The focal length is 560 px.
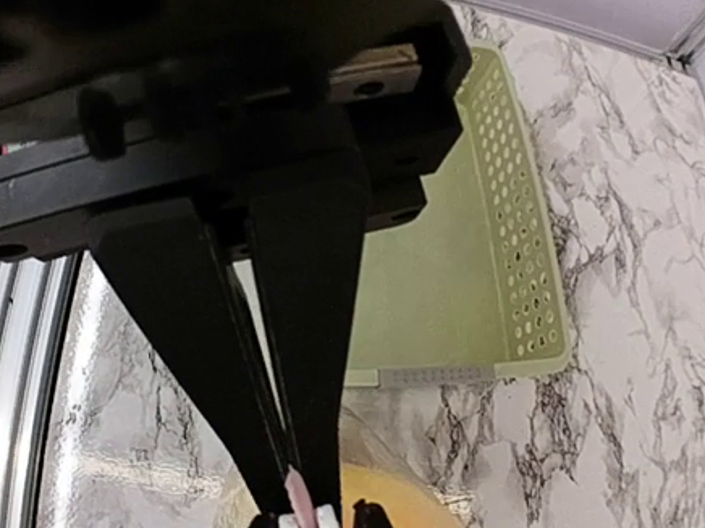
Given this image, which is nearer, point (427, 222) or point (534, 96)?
point (427, 222)

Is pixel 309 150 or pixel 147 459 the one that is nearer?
pixel 309 150

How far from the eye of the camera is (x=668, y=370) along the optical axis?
484mm

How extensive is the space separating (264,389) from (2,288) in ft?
1.302

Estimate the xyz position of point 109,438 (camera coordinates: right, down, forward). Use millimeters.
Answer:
(-176, 129, 368)

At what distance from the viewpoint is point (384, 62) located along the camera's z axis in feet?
0.315

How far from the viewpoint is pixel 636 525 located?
1.390 ft

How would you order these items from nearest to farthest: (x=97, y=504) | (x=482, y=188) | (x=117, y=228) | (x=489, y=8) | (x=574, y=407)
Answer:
1. (x=117, y=228)
2. (x=97, y=504)
3. (x=574, y=407)
4. (x=482, y=188)
5. (x=489, y=8)

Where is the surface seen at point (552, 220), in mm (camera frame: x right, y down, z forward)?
(193, -41, 514)

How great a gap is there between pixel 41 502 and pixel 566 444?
16.63 inches

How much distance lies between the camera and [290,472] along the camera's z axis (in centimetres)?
9.2

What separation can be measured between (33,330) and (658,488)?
561 millimetres

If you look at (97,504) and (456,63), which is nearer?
(456,63)

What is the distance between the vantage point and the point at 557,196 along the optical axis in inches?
20.69

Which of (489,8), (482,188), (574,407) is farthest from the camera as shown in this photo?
(489,8)

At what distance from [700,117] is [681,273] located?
25.5cm

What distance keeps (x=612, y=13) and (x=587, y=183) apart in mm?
331

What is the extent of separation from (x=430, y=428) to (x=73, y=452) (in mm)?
272

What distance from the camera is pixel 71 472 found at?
0.353m

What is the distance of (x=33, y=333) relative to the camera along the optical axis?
38.1 cm

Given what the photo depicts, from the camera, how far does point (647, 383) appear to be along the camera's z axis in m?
0.474

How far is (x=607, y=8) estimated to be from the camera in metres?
0.676

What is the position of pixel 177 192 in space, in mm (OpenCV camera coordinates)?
(-27, -11, 83)
